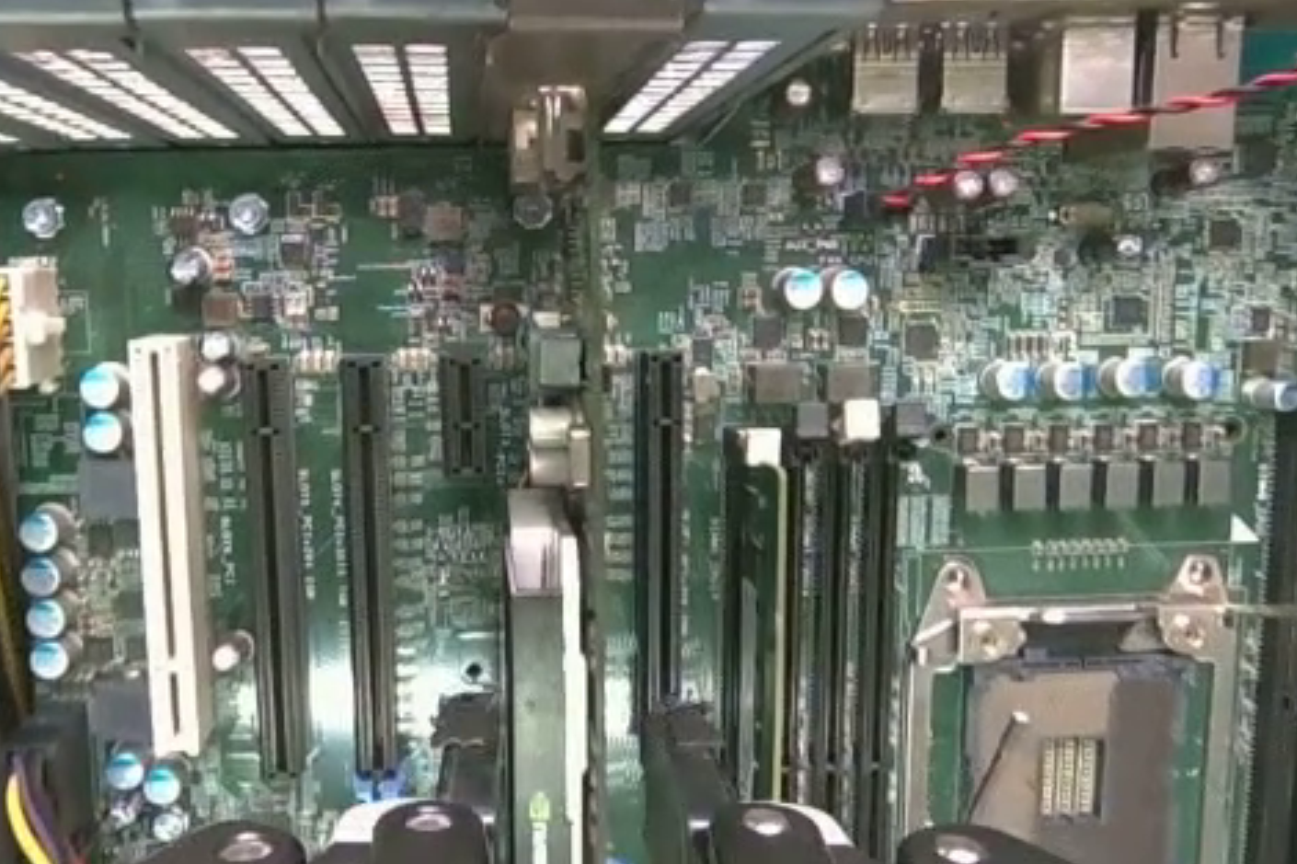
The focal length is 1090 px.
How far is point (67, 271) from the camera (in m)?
0.221
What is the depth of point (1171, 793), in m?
0.246
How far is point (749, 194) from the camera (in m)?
0.226
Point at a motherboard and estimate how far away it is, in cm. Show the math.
Position in the image: (912, 459)
Edge pixels: (30, 615), (1268, 519)
Size in the image = √((1268 - 30)² + (615 - 519)²) = 1242 px
Real size ≈ 26.9 cm
Distance from the camera = focal length · real size / size in the image = 1090 · 26.9 / 1242 = 23.6 cm
